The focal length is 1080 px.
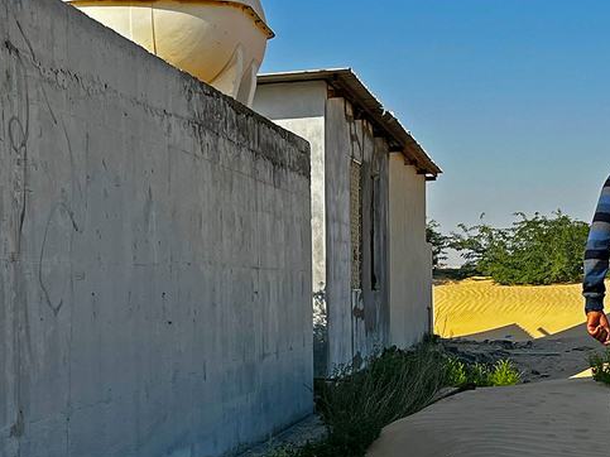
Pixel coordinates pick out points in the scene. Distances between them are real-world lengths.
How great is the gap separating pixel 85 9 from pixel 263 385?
3.66 metres

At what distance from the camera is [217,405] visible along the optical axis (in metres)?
7.56

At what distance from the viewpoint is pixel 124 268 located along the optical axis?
612 cm

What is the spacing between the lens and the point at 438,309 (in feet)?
113

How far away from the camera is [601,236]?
5104mm

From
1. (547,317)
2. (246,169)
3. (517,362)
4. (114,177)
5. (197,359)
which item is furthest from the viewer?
(547,317)

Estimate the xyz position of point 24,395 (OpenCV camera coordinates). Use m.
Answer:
(-1.20, 0.72, 4.95)

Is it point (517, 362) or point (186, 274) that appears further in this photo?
point (517, 362)

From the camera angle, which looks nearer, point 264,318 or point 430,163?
point 264,318

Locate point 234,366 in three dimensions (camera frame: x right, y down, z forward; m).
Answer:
(-0.49, 0.99, 7.92)

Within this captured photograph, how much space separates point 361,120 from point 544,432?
714 cm

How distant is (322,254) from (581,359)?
24.7ft

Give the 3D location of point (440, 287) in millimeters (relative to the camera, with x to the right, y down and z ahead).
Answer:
(5323, 2326, 42596)

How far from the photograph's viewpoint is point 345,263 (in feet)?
40.8

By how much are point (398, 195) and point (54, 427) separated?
39.7ft

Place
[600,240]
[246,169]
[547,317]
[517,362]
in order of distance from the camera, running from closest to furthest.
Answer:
[600,240], [246,169], [517,362], [547,317]

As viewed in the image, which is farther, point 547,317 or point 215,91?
point 547,317

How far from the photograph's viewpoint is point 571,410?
27.1 ft

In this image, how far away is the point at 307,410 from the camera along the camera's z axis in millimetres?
10125

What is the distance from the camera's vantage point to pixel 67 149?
5476mm

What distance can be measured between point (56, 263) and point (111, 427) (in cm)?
106

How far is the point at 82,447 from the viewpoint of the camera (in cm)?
552

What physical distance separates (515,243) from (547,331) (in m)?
18.8
